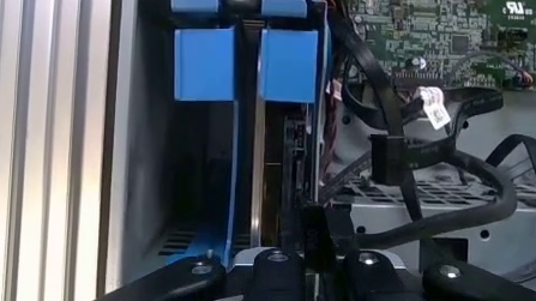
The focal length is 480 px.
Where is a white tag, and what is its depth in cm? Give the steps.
Pixel: (432, 95)
Opposite edges: (426, 88), (444, 125)
Span in pixels = sqrt((444 - 426)^2 + (125 - 88)^2) = 41 px
True span: about 2.0 cm
Distance = focal length * true span / span in pixels = 480 * 2.0 / 41 = 23.4 cm
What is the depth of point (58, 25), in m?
0.33
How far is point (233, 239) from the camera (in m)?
0.21
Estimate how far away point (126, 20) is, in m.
0.16
